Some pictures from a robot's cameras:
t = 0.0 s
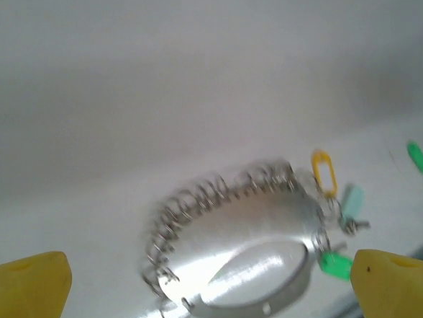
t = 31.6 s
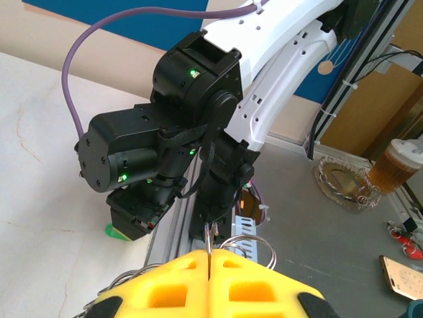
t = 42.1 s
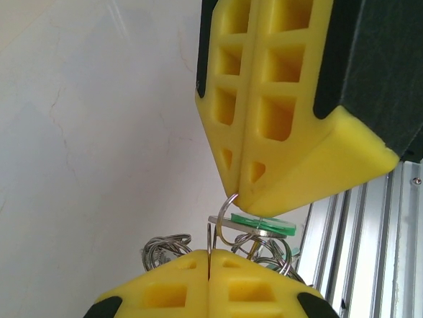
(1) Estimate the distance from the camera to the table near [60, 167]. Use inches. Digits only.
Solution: 17.3
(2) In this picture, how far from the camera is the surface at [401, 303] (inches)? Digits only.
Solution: 12.1
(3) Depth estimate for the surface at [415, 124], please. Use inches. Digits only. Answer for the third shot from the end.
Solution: 14.7
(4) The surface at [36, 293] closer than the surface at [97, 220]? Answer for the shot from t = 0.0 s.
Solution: Yes.
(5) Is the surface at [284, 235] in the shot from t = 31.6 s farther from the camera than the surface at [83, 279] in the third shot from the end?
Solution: Yes.
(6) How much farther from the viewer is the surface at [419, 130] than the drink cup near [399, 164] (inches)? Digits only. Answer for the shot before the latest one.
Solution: 11.0
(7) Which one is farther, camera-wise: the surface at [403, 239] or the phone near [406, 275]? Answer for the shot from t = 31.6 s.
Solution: surface at [403, 239]
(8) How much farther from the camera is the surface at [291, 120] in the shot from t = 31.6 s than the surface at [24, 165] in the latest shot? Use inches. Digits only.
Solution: 12.8
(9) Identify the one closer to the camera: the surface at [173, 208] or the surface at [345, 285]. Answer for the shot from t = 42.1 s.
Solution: surface at [345, 285]
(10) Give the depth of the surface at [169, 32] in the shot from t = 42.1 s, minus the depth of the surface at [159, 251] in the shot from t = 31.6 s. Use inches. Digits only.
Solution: 6.5
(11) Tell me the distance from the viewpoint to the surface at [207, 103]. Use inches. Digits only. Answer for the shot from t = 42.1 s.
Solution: 3.5
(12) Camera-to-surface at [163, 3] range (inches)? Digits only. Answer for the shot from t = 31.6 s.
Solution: 24.6
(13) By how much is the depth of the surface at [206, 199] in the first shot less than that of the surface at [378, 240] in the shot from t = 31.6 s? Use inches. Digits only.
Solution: 13.8
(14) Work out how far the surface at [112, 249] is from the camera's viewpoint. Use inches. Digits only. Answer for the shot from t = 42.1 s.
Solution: 14.4
